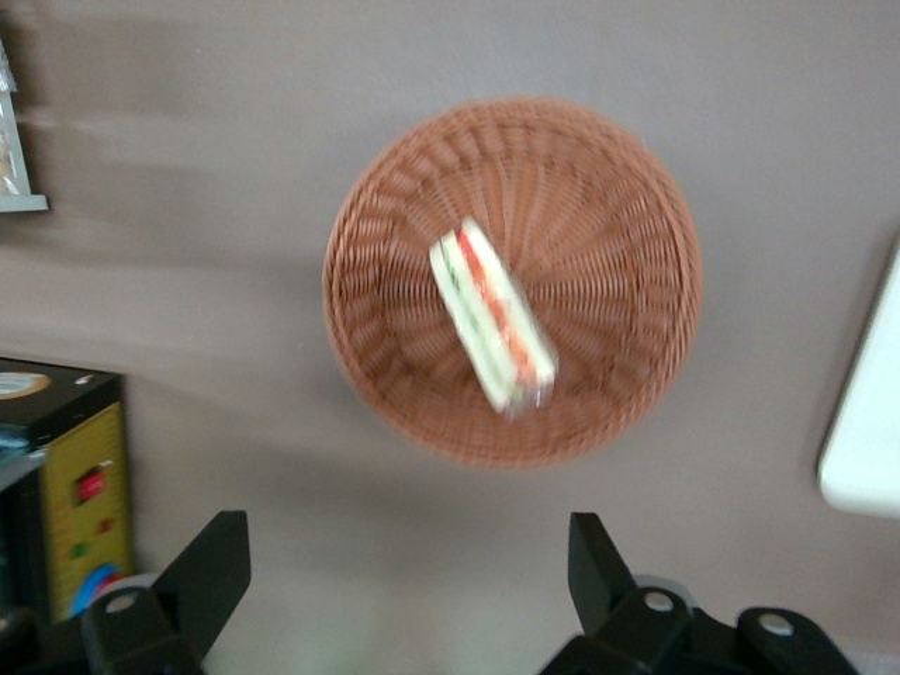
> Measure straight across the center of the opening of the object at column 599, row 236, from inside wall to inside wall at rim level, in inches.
10.8
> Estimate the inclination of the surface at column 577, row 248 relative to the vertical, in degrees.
86
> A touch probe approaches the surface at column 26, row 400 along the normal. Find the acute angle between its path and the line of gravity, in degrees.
90
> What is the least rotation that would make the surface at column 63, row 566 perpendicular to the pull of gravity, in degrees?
88
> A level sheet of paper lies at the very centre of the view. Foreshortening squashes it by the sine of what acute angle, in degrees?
73
